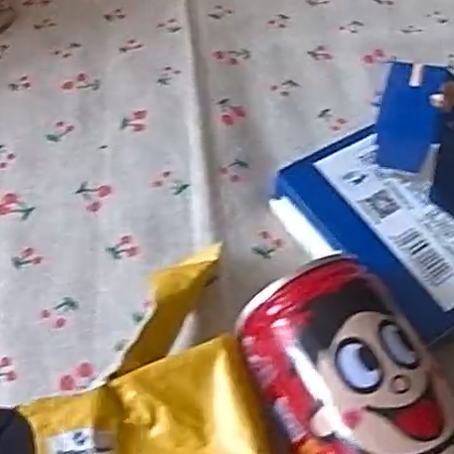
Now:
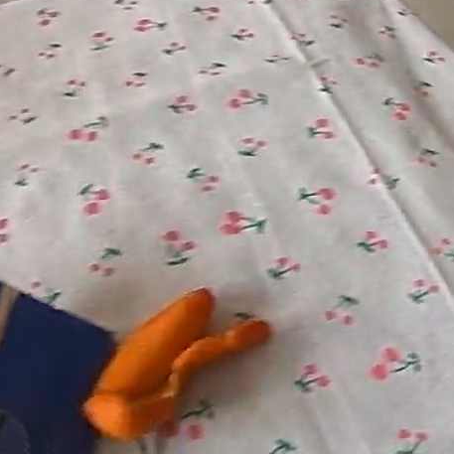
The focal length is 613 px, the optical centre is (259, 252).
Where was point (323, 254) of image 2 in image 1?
out of view
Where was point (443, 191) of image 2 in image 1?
out of view
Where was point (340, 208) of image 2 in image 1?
out of view
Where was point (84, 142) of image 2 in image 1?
out of view
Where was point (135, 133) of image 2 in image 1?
out of view
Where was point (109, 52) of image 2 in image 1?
out of view
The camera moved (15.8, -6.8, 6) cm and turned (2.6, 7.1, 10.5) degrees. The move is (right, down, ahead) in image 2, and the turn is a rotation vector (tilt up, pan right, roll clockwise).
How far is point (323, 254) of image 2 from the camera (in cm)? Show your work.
Match in image 1: out of view, so can't triangulate
Depth ≈ 25.3 cm
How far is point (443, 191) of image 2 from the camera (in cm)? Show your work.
Match in image 1: out of view, so can't triangulate
Depth ≈ 27.5 cm
